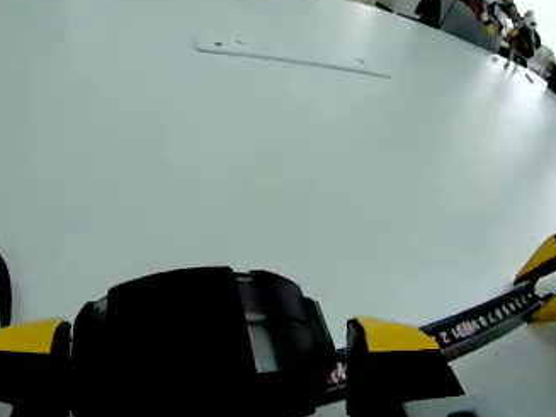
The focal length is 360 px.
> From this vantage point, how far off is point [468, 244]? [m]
Roughly 0.285 m
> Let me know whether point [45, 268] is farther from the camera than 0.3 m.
No
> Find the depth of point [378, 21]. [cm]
Roughly 86.4 cm
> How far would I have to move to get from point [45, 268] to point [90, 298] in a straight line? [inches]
Roughly 1.3 in
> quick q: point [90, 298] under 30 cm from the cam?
Yes
